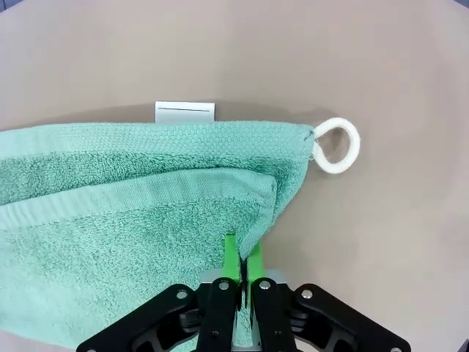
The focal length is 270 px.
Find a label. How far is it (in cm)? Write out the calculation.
Position in the image: (185, 111)
Endpoints: (154, 112), (214, 112)
Size in pixels = 214 - 154 = 60 px
Actual size ≈ 3.1 cm
Distance = focal length · actual size / size in pixels = 270 · 3.1 / 60 = 13.9 cm
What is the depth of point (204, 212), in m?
0.14
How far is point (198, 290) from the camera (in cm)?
10.2
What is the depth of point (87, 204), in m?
0.13
